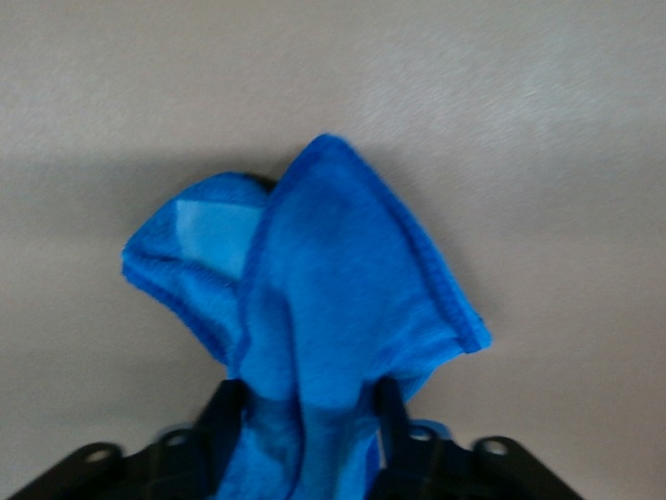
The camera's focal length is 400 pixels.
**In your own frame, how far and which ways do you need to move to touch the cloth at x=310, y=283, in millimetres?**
right by 3 mm, up by 53 mm, back by 29 mm

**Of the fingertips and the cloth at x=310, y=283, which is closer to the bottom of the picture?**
the fingertips

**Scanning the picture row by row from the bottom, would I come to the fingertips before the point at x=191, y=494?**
no

